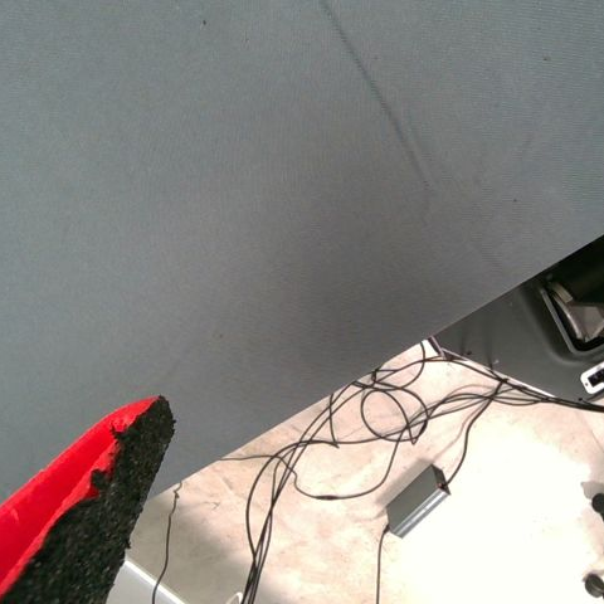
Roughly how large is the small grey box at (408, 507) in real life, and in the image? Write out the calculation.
Actual size ~ 22.9 cm
Edges: (389, 526), (443, 475)
Apparent size = sqrt((443 - 389)**2 + (526 - 475)**2) = 74 px
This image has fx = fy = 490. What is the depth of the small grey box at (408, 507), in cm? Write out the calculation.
Depth = focal length * actual size / apparent size = 490 * 22.9 / 74 = 151.6 cm
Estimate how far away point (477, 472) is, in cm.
148.6
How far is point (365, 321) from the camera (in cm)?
25.2
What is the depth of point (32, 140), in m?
0.20
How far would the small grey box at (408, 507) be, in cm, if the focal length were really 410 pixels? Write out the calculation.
Depth = focal length * actual size / apparent size = 410 * 22.9 / 74 = 126.9 cm
